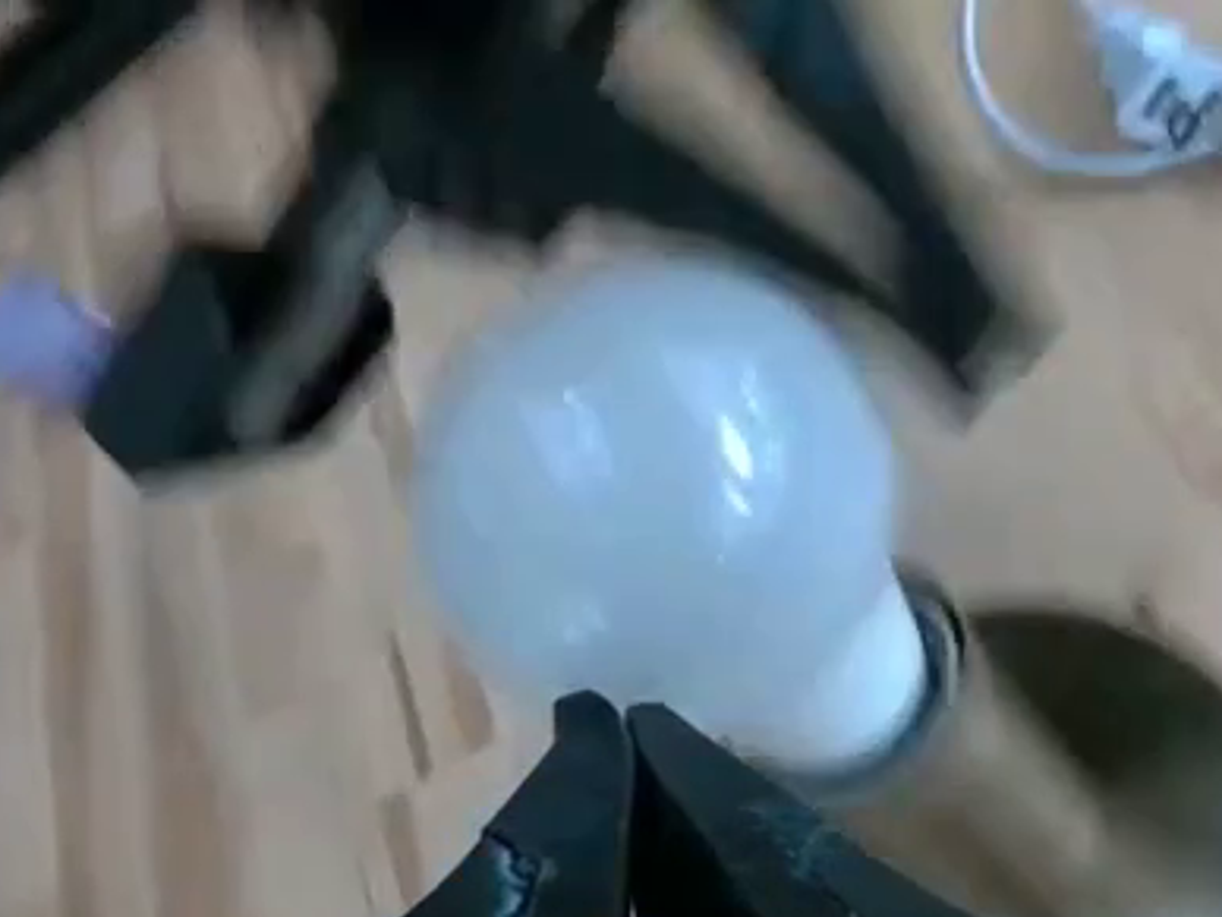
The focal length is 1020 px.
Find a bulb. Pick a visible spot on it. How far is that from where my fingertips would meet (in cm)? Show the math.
Where the fingertips would meet: at (632, 747), depth ≈ 10.9 cm
Bulb: at (650, 442), depth ≈ 11.5 cm
Forward = object depth - fingertip depth = 11.5 - 10.9 = 0.6 cm
Right of the fingertips ≈ 0.3 cm
Down from the fingertips ≈ -3.3 cm
Distance = √(forward² + right² + down²) = √(0.6² + 0.3² + (-3.3)²) = 3.4 cm
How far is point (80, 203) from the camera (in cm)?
47.8
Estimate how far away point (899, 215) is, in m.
0.124
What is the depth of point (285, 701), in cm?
32.4
